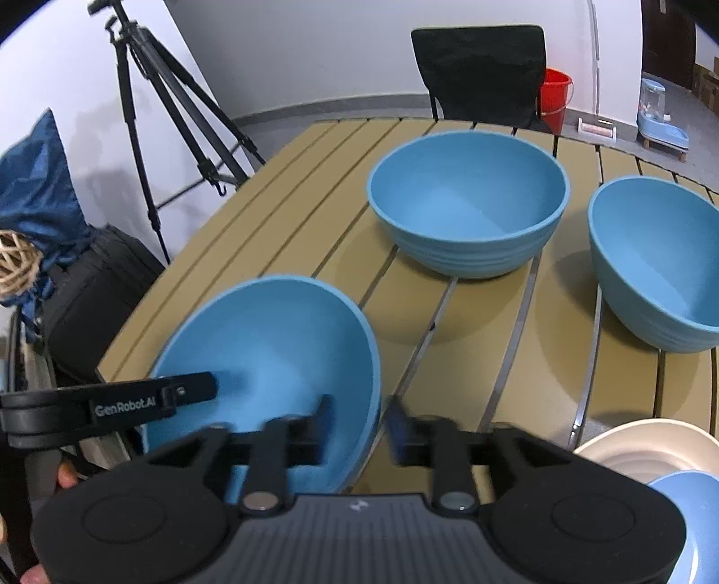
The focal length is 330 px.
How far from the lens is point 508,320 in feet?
0.726

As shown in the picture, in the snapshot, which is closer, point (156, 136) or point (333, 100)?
point (156, 136)

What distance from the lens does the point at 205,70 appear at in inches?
70.10

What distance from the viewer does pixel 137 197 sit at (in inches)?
27.82

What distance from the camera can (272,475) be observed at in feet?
0.216

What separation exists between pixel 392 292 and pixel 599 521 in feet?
0.757

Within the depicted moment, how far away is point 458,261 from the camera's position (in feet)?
0.649

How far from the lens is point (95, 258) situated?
0.405 meters

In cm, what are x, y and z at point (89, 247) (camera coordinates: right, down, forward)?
(-49.3, -14.1, 44.3)

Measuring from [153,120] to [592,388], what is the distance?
3.447 ft

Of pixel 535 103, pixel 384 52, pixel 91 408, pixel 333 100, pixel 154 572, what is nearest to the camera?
pixel 154 572

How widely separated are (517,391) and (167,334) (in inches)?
12.92

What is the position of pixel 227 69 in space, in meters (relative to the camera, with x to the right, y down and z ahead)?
(-0.974, -1.847, 1.740)

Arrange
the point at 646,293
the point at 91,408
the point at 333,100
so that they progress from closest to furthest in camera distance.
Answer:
1. the point at 91,408
2. the point at 646,293
3. the point at 333,100

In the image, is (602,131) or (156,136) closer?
(156,136)

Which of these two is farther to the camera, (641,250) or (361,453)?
(641,250)

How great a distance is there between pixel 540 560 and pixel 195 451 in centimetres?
8.4

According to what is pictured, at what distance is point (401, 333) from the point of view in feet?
0.788

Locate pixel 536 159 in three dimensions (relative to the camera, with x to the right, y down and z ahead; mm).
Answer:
(138, -130, 214)

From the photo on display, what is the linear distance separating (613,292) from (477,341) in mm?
100

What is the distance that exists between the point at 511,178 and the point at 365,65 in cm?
179.0

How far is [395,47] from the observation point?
50.46 inches

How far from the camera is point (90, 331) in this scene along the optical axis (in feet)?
1.295
